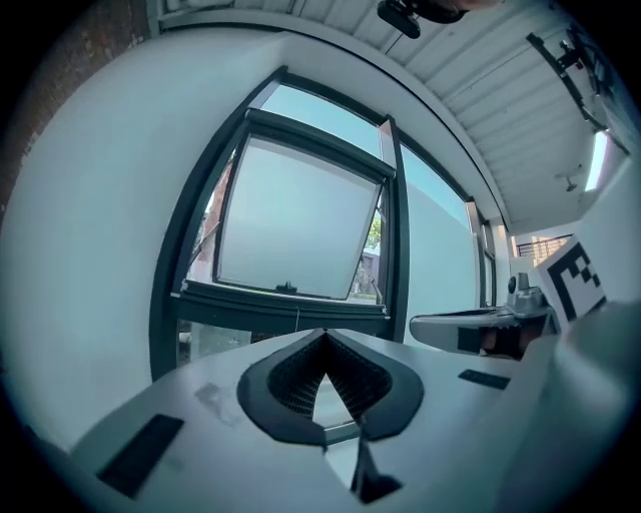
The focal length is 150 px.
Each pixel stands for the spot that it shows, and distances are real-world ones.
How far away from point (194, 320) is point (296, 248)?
1.893 feet

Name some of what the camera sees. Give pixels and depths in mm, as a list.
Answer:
- panel (295, 225): 797 mm

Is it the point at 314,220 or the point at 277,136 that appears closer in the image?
the point at 277,136

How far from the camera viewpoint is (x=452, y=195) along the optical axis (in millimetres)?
1343

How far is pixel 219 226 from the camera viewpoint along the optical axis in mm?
651

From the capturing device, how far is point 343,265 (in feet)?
3.063

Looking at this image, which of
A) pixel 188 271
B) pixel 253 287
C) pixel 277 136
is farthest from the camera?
pixel 253 287

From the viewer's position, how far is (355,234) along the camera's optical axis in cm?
91.3

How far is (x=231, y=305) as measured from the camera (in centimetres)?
41.5

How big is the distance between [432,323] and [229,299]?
0.501m

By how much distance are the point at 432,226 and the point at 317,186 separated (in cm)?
87.8

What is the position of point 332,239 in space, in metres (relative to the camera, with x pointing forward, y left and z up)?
(0.877, -0.054, 0.094)

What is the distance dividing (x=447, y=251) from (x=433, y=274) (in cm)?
35.1

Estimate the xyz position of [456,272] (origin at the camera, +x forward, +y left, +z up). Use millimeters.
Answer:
(1092, -1189, -143)

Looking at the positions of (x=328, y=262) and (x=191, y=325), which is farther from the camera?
(x=328, y=262)

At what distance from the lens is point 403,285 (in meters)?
0.650

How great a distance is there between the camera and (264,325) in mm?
448

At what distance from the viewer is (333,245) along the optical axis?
887 mm
